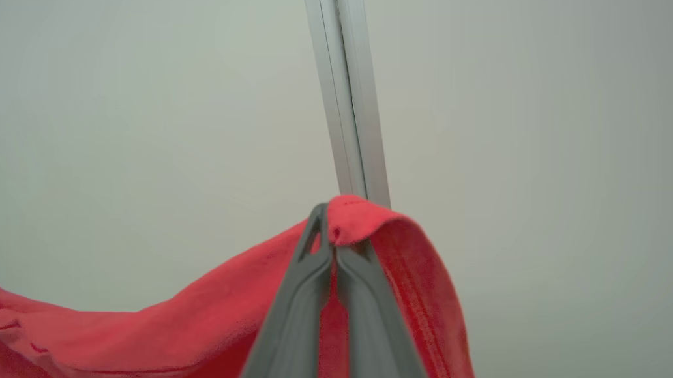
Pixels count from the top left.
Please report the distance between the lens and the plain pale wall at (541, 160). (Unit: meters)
That's 0.364 m.
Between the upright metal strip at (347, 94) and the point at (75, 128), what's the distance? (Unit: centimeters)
I'd say 48.3 cm.
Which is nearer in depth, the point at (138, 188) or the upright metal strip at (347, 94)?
The nearer one is the upright metal strip at (347, 94).
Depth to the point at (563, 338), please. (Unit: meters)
About 0.415 m from the camera.
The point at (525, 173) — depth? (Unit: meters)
It's 0.373 m away.
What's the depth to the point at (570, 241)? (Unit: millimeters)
Around 380 mm.
